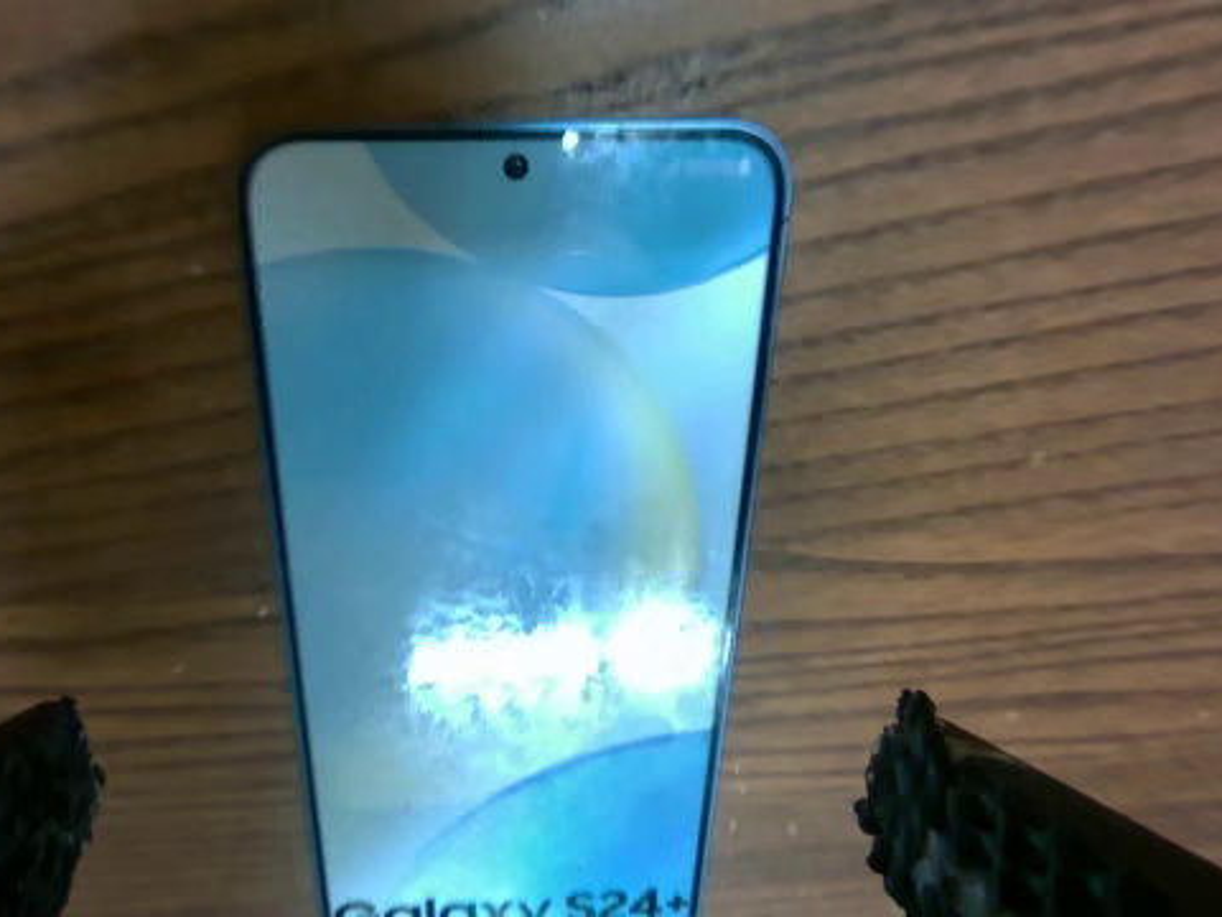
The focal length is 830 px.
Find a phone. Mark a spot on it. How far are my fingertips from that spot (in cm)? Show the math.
Where the fingertips would meet: pixel (490, 753), depth: about 9.5 cm
Phone: pixel (515, 271), depth: about 11.4 cm
Ahead = object depth - fingertip depth = 11.4 - 9.5 = 1.9 cm
Right of the fingertips: about 0.3 cm
Down from the fingertips: about -6.0 cm
Distance = sqrt(ahead^2 + right^2 + down^2) = sqrt(1.9^2 + 0.3^2 + (-6.0)^2) = 6.3 cm
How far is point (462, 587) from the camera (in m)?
0.134
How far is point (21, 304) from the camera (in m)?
0.121
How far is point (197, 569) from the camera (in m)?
0.139
